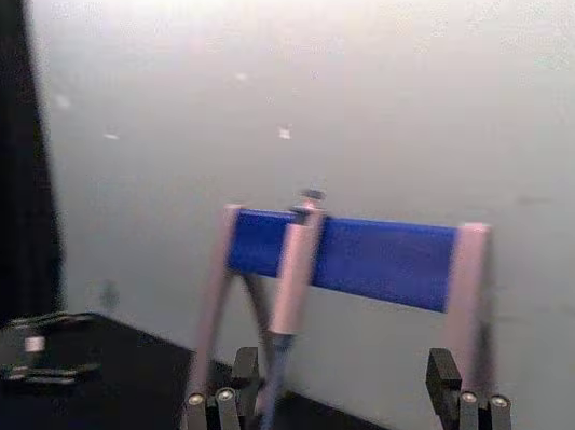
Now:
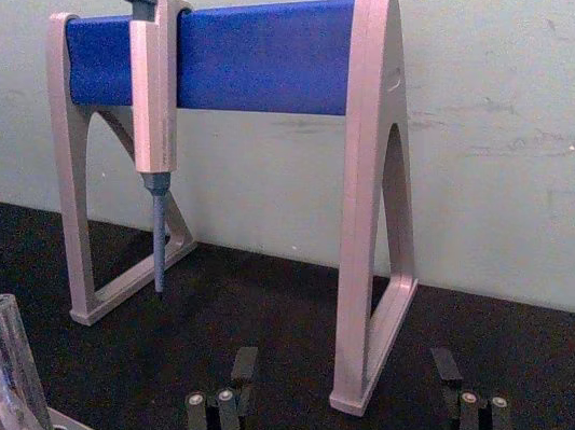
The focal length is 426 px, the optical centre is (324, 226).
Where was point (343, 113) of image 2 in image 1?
[440, 310]
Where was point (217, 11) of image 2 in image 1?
[351, 221]
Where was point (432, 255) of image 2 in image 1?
out of view
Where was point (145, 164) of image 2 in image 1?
[278, 326]
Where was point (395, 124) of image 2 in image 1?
[485, 323]
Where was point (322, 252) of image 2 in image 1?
[404, 423]
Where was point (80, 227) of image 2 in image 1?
[206, 366]
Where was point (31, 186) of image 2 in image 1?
[157, 317]
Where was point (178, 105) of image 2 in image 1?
[312, 284]
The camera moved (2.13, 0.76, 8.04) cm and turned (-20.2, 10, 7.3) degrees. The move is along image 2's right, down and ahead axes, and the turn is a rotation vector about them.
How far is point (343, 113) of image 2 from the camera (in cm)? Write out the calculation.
Same point in image 1: (440, 310)
Lens distortion: small
With the camera's turn undone = (440, 310) rotated by (20.2, -10, -7.3) degrees = (362, 148)
Parallax in y = 148 − 113 = 35 px
Pixels from centre = 148 − 226 = -78 px
Depth = (focal length × move down − pixels from centre × move ahead) ÷ parallax = (426 × 0.76 − (-78) × 8.04) ÷ 35 = (323.76 − (-627.12)) ÷ 35 = 950.88 ÷ 35 = 27.2 cm
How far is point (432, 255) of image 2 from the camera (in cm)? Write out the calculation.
Same point in image 1: out of view, so can't triangulate
Estimated depth ≈ 42.7 cm
